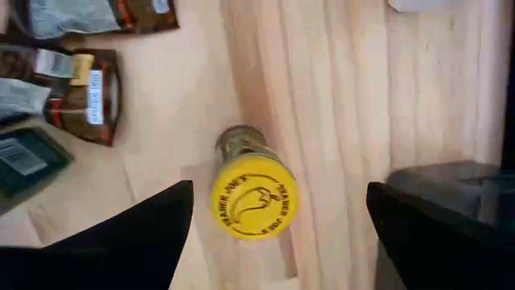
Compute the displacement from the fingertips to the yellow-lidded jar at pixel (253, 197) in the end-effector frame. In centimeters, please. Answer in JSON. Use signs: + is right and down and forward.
{"right_cm": -1.3, "down_cm": 1.4, "forward_cm": 1.7}
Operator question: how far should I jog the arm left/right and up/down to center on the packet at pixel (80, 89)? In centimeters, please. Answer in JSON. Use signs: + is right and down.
{"right_cm": -14.4, "down_cm": -2.7}
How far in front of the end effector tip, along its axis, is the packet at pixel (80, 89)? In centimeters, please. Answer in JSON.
{"result_cm": 10.0}
